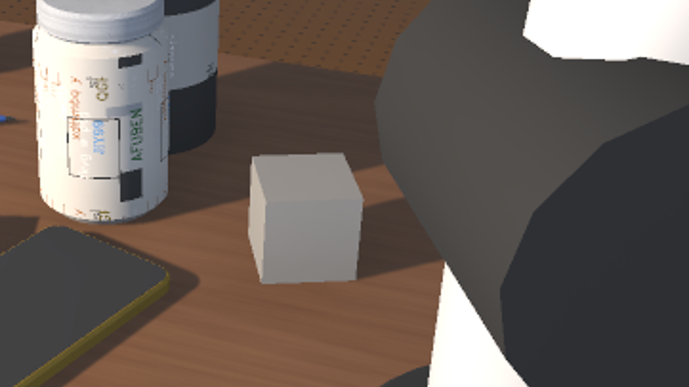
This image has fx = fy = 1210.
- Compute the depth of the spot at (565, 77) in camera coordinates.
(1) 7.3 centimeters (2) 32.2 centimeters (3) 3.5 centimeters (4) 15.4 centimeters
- 2
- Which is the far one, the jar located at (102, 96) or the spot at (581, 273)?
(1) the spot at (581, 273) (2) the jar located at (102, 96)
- 2
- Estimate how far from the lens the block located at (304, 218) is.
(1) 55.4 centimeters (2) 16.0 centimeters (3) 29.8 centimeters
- 1
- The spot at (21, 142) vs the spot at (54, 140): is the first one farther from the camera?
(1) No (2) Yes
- 2
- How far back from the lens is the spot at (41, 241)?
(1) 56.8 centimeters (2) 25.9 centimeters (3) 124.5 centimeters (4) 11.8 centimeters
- 1
